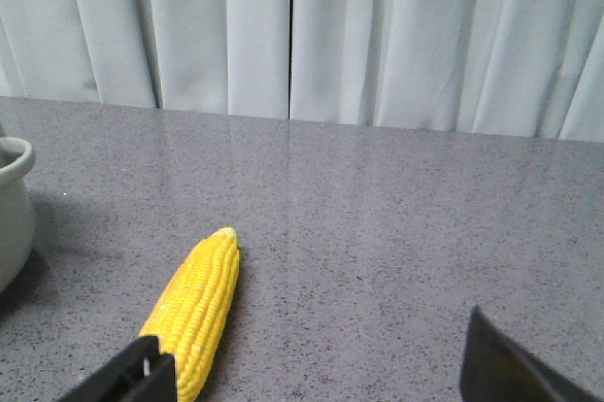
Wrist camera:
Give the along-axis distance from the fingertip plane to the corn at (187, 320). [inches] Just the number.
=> 7.5
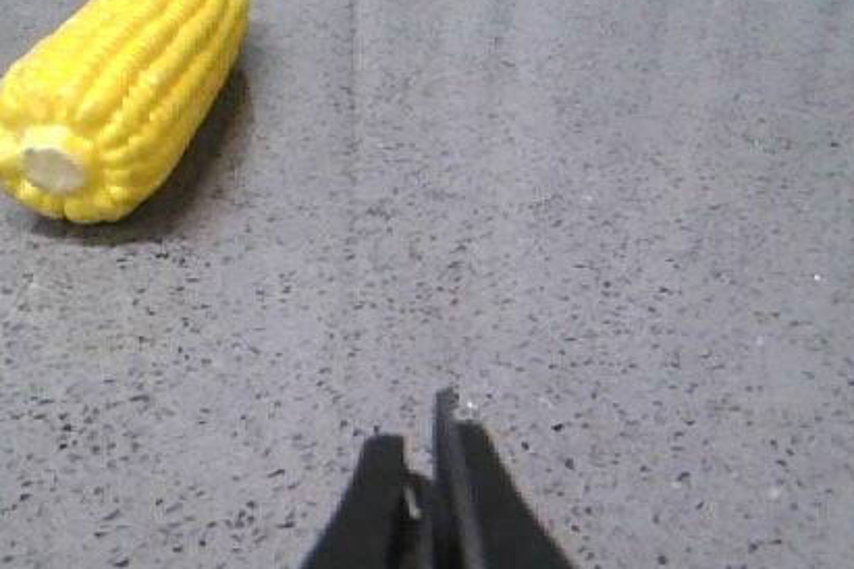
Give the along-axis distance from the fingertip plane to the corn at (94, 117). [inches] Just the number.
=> 6.4
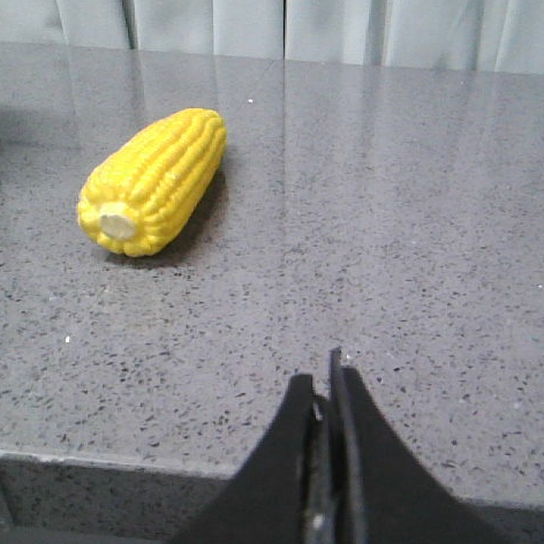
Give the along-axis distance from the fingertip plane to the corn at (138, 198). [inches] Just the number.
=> 6.4
